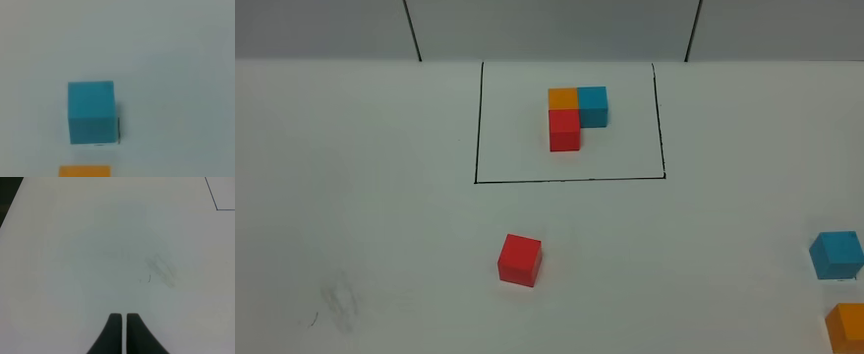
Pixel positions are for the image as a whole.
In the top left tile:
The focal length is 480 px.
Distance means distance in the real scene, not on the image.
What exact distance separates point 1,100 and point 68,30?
119 millimetres

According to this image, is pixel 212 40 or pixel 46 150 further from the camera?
pixel 212 40

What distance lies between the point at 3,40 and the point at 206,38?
218 millimetres

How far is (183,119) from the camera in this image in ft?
1.478

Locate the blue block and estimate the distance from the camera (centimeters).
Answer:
[91, 110], 40.4 centimeters

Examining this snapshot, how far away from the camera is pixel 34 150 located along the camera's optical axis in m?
0.424

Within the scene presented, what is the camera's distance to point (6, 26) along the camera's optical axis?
53.7 centimetres

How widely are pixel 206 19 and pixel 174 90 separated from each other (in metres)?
0.118

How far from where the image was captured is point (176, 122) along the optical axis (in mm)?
447

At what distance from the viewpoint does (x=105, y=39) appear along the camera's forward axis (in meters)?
0.526

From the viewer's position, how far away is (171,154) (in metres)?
0.422

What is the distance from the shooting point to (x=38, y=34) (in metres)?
0.529

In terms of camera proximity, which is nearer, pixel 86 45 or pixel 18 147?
pixel 18 147

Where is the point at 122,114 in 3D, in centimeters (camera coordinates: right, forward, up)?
(0.4, 45.4, -2.5)

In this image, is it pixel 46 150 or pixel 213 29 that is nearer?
pixel 46 150

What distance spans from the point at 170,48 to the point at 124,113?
105 mm

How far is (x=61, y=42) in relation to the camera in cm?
52.1

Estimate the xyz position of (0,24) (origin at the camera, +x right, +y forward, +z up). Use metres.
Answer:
(-0.127, 0.539, 0.069)
